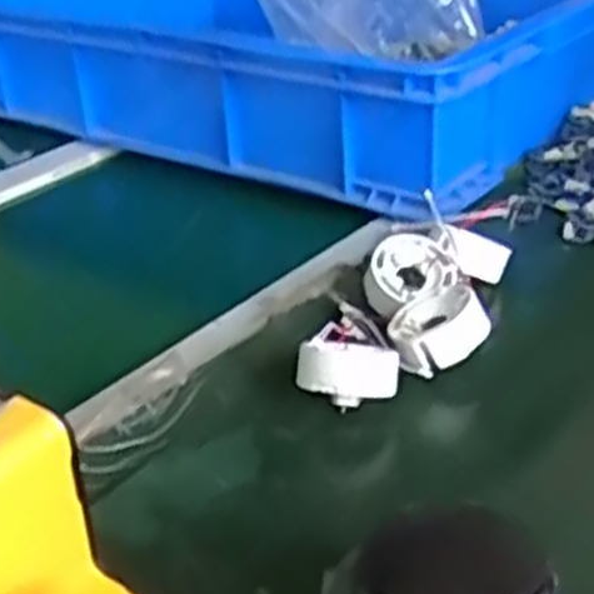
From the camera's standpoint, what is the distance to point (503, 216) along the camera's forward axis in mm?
690

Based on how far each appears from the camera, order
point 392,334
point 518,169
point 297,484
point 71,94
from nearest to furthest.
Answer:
point 297,484 < point 392,334 < point 518,169 < point 71,94

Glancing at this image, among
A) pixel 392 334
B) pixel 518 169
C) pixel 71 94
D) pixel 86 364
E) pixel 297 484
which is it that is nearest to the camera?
pixel 297 484

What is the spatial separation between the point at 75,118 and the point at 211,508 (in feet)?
1.85

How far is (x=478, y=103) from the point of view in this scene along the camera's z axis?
753mm

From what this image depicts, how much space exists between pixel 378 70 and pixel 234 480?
337 millimetres

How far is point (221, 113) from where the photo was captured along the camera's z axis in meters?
0.83

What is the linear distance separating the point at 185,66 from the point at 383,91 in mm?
193

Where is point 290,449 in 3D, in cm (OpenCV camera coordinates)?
(-0.3, 8.2, 52.6)

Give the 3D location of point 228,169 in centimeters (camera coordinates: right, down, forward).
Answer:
(-5.9, -10.8, 85.2)

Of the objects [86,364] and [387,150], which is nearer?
[387,150]

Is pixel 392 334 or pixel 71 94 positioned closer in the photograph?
pixel 392 334

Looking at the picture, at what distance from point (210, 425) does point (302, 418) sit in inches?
1.98

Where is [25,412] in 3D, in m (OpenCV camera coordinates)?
(-0.086, 0.036, 0.309)

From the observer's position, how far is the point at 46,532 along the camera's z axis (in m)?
0.31

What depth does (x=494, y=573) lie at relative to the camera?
0.39m

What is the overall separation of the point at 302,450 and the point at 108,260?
0.54 m

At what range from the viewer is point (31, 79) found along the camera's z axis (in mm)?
963

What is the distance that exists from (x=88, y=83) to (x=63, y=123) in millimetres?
67

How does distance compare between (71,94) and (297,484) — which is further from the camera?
(71,94)

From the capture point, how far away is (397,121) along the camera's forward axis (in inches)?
28.46

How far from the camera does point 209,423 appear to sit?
538 millimetres

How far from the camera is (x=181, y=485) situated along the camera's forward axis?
0.50 meters
